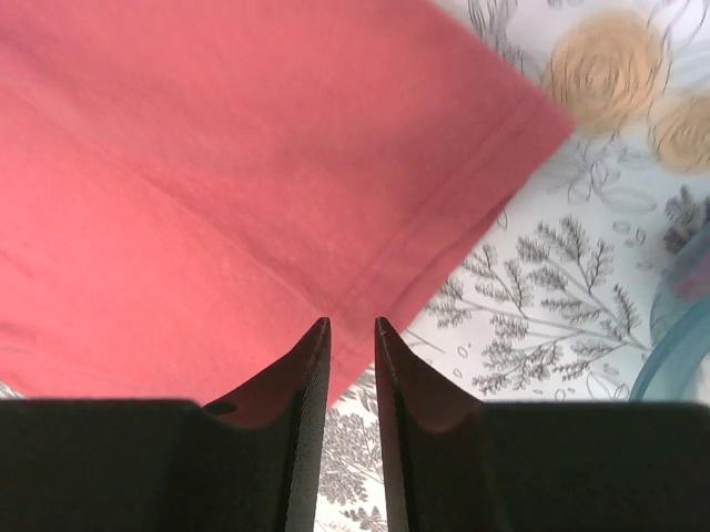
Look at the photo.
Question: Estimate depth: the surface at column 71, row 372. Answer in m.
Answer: around 0.317 m

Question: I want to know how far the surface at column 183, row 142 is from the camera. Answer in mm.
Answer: around 202 mm

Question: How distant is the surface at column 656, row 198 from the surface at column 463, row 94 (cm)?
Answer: around 8.6 cm

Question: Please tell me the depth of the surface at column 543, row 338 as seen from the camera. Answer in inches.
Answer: around 8.3 in

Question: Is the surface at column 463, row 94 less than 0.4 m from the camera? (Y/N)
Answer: Y

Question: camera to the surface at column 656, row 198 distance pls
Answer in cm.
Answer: around 16.8 cm

